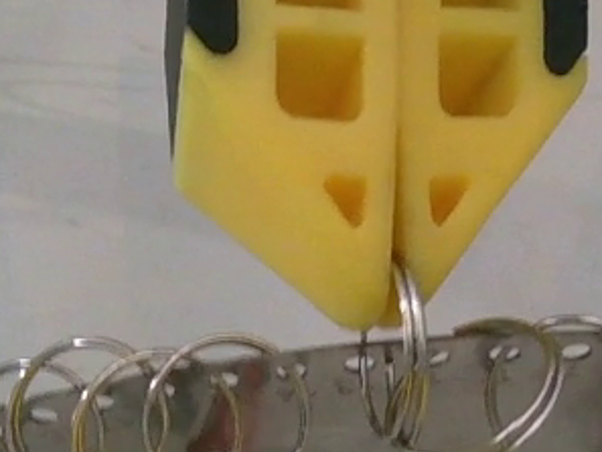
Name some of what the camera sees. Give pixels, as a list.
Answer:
- curved metal strip (325, 414)

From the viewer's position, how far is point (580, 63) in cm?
9.9

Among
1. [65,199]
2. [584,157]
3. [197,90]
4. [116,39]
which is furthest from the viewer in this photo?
[116,39]

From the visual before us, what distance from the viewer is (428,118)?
0.095 metres

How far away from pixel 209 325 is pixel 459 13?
24.2 cm

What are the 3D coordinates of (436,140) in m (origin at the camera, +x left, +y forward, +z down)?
(-0.016, 0.095, -0.010)

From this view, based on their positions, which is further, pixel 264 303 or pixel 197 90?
pixel 264 303

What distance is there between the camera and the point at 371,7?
0.093m

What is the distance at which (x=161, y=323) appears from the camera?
12.62 inches

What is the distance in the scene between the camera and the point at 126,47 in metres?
0.494

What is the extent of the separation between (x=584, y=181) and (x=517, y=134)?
35.9cm

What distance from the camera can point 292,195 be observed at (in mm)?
91

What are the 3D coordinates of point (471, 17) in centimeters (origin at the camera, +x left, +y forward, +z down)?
(-2.1, 9.6, -2.5)

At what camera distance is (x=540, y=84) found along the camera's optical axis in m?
0.098

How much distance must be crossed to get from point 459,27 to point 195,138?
3.5cm

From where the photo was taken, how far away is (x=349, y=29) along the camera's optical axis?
0.092 m

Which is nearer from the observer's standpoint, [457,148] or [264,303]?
[457,148]

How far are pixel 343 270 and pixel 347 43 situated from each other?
26mm
